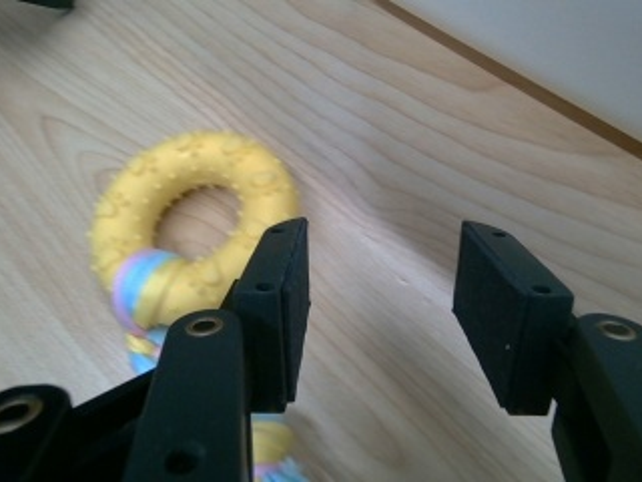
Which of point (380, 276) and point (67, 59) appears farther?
point (67, 59)

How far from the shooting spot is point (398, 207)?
0.151 metres

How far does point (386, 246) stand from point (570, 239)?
5.9 cm

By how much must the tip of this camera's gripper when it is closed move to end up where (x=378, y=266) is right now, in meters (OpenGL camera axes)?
(0.003, -0.002, -0.032)

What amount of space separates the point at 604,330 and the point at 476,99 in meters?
0.119

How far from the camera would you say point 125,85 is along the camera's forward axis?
198 mm

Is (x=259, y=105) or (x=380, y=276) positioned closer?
(x=380, y=276)

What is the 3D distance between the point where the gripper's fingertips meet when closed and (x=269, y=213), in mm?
42

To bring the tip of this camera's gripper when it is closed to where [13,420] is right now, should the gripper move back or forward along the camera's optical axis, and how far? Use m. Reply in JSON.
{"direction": "back", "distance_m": 0.055}

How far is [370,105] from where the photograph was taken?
170 millimetres

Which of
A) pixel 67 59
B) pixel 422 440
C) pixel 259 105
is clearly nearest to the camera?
pixel 422 440

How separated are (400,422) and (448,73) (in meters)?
0.130

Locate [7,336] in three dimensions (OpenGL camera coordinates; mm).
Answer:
(-109, -33, -158)

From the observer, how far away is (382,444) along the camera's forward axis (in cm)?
12.2

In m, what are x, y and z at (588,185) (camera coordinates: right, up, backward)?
(0.090, 0.019, -0.141)

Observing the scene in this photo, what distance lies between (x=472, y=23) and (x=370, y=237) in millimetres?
85

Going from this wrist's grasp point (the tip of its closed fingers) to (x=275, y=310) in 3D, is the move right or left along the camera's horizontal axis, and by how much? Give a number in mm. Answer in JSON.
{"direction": "left", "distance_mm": 23}

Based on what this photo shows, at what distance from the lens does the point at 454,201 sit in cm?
14.8

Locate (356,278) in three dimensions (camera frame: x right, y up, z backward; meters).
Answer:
(0.012, -0.012, -0.143)

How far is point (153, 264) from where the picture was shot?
0.138 m

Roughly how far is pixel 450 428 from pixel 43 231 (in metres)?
0.162

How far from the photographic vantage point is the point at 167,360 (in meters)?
0.063

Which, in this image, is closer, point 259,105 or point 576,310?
point 576,310

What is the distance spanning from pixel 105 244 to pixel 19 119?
4.05 inches

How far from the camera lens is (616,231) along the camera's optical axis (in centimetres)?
13.3

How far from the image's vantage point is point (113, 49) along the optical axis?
20.9 cm

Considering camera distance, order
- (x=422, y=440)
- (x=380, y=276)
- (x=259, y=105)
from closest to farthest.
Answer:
(x=422, y=440)
(x=380, y=276)
(x=259, y=105)
